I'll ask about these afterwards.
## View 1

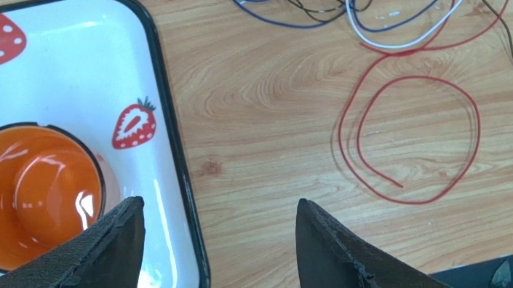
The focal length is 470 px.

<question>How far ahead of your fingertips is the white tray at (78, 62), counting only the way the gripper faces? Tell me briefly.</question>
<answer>About 20.4cm along the axis.</answer>
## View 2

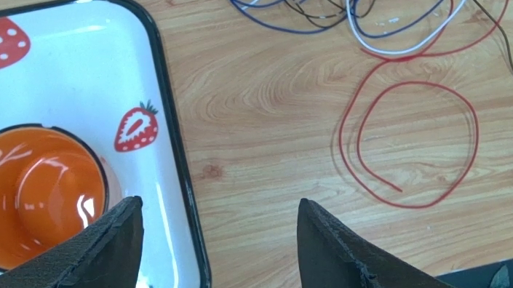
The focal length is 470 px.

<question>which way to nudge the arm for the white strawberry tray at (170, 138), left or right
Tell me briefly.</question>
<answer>Left!</answer>
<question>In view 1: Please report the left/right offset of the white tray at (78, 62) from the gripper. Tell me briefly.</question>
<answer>11.2cm to the left.</answer>
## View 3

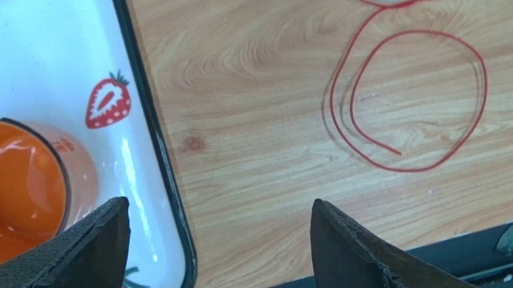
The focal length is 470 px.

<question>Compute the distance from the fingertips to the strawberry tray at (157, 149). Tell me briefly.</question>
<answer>Around 18.6cm to the strawberry tray at (157, 149).</answer>
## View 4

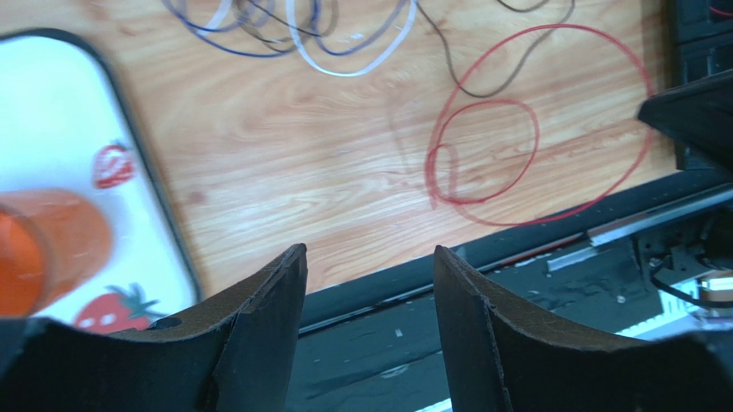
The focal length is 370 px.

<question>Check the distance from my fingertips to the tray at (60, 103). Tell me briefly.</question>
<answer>Around 29.8cm to the tray at (60, 103).</answer>
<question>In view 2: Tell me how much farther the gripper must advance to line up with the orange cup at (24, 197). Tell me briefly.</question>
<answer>Around 11.4cm to go.</answer>
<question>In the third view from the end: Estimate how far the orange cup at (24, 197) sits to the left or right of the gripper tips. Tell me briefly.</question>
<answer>Roughly 14.5cm to the left.</answer>
